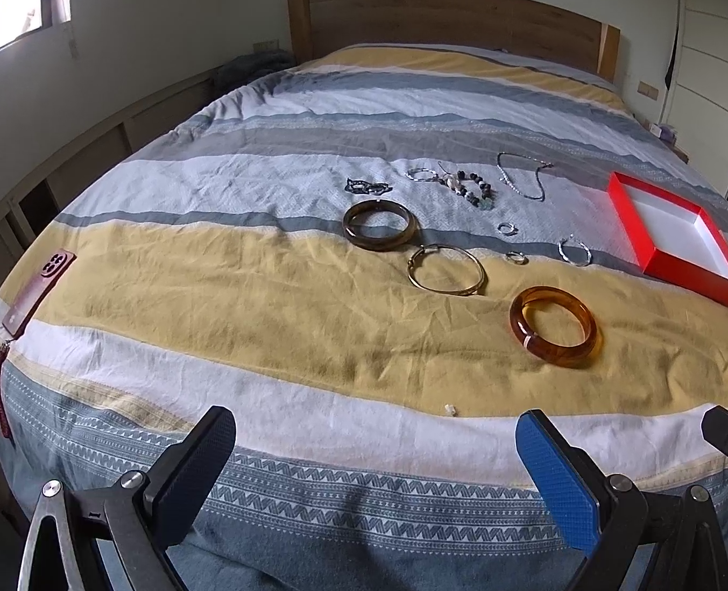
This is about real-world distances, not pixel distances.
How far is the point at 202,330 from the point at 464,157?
42.6 centimetres

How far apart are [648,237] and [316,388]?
0.385 m

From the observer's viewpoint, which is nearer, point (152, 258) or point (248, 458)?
point (248, 458)

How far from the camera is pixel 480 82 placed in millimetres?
992

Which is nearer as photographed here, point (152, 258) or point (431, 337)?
point (431, 337)

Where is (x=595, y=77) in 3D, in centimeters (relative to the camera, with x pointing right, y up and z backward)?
(116.7, 115.6, -111.1)

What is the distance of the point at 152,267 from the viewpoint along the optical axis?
0.988 feet

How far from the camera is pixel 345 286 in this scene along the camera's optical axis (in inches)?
10.88

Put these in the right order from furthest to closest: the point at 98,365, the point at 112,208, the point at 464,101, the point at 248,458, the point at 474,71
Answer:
the point at 474,71
the point at 464,101
the point at 112,208
the point at 98,365
the point at 248,458

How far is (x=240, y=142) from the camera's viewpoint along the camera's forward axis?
54.8 centimetres

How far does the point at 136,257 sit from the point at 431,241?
0.325 m

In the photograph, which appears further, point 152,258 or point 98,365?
point 152,258

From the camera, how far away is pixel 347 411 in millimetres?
199

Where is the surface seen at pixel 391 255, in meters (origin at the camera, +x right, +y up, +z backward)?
(0.025, 0.037, -0.305)

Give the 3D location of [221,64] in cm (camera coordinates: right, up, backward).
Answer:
(-86.4, 140.4, -151.3)

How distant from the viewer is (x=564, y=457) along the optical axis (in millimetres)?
71

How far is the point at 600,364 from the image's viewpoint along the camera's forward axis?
206 millimetres

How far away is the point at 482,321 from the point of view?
0.785ft

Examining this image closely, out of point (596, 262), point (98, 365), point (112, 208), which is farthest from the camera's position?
point (112, 208)

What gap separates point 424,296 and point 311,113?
60.9 centimetres

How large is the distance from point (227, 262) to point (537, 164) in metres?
0.462

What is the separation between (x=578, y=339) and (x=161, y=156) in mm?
728

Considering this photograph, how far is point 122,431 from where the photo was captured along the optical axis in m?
0.162
